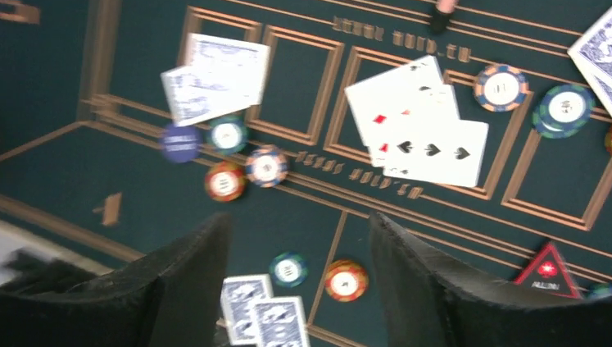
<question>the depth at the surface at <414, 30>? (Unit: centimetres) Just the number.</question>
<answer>33.9</answer>
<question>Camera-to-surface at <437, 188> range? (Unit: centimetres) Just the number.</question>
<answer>35.8</answer>
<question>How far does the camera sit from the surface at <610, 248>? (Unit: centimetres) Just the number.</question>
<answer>33.2</answer>
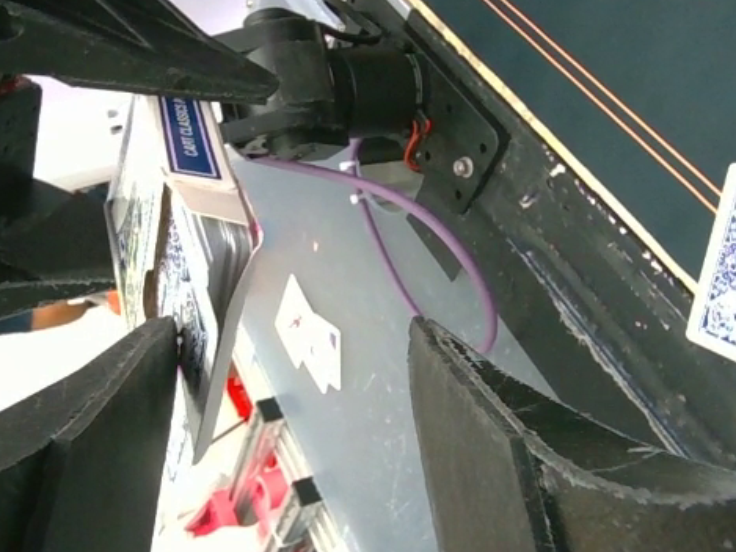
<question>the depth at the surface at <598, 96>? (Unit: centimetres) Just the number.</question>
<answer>36.5</answer>
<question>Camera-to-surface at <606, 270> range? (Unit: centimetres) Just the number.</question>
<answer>38.2</answer>
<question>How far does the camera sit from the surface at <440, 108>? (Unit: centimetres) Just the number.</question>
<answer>46.1</answer>
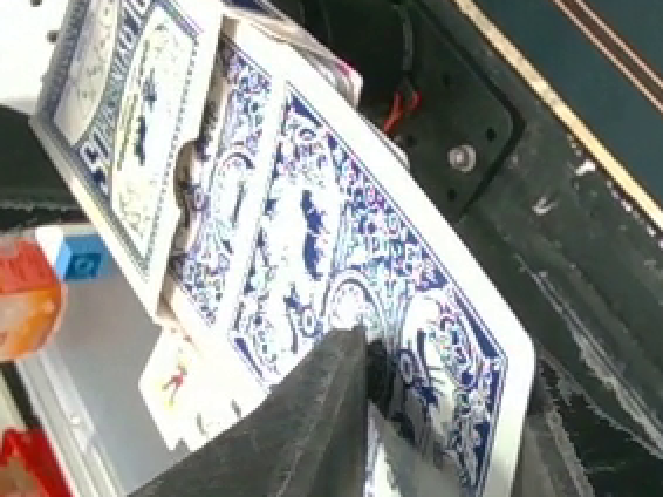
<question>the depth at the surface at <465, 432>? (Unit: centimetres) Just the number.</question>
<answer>13.0</answer>
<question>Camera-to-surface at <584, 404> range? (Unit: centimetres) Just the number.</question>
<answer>10.9</answer>
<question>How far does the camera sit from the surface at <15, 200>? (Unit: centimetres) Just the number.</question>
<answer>24.2</answer>
